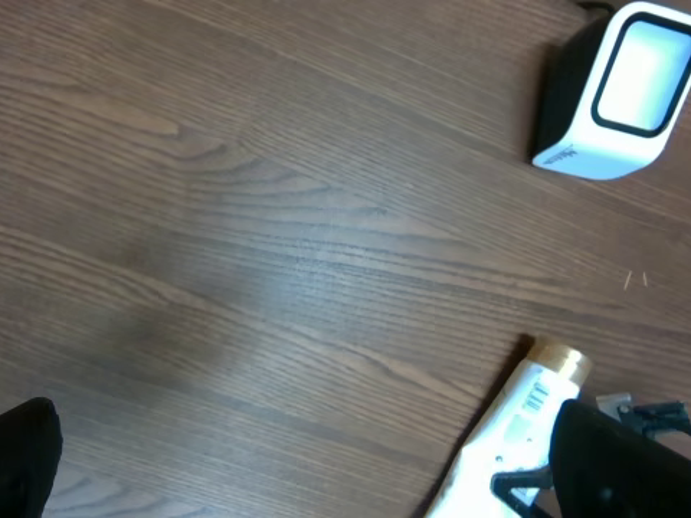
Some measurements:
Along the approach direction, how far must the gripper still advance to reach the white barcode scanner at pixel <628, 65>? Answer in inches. 12.6
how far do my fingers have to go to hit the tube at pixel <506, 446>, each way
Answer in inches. right by 6.9, down by 9.5 and forward by 8.3
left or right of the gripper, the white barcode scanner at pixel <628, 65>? right
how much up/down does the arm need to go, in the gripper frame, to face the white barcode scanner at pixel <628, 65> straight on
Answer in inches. up by 2.0
